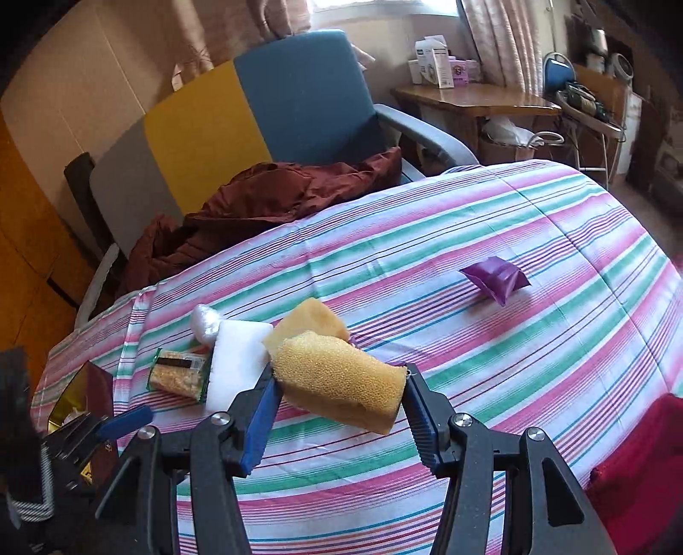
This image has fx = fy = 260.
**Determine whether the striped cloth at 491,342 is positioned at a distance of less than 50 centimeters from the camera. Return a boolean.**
True

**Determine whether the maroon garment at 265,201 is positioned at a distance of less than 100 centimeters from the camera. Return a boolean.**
True

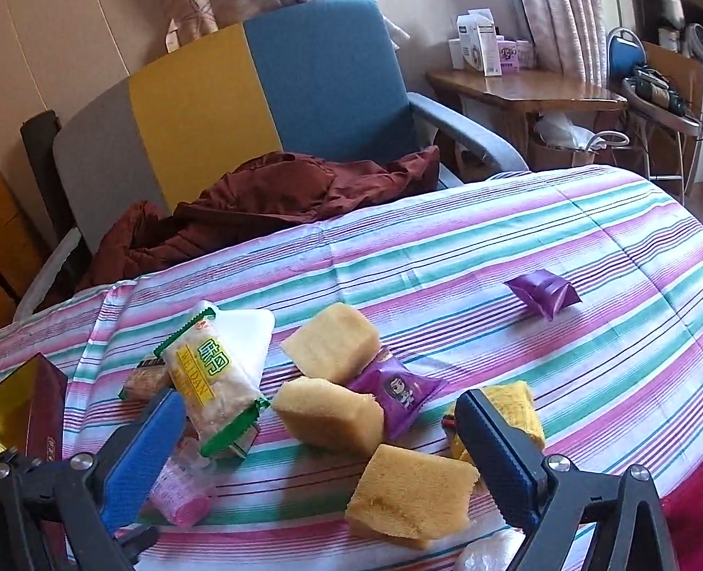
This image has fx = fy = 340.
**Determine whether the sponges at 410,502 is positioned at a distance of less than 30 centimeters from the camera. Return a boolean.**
True

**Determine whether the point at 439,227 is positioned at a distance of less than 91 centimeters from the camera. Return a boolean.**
True

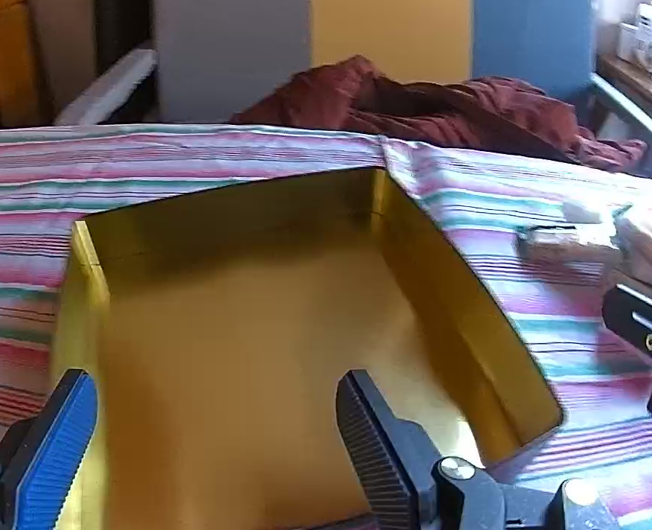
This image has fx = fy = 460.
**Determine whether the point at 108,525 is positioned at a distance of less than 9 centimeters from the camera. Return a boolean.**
False

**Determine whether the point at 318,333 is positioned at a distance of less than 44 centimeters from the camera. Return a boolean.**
True

